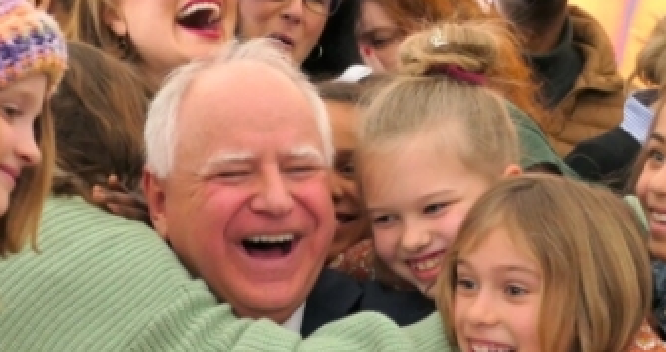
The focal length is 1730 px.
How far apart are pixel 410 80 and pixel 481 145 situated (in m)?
0.21

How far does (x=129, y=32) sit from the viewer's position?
390 centimetres

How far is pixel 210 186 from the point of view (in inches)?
116

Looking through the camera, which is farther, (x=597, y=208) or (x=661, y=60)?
(x=661, y=60)

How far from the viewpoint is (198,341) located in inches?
103

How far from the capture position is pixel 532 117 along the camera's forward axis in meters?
3.63

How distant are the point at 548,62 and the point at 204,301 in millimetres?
2466

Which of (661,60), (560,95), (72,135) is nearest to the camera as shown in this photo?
(72,135)

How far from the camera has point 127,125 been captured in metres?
3.13

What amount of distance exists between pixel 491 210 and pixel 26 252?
744 millimetres

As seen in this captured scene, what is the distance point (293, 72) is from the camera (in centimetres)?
311

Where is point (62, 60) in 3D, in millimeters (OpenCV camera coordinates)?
(-395, -169, 2520)

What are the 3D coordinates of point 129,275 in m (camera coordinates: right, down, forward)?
(-0.32, 0.16, 2.69)

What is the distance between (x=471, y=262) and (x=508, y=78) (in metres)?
0.90

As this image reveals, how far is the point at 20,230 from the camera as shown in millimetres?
2529

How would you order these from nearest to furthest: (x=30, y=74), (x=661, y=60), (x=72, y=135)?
(x=30, y=74)
(x=72, y=135)
(x=661, y=60)

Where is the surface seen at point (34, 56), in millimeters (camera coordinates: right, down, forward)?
(-421, -169, 2433)

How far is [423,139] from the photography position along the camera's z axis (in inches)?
121

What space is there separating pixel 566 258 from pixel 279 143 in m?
0.55

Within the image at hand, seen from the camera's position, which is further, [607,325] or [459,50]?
[459,50]

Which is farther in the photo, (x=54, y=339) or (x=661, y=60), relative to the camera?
(x=661, y=60)

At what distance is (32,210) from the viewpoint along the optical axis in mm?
2541

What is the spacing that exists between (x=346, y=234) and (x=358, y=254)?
0.11m
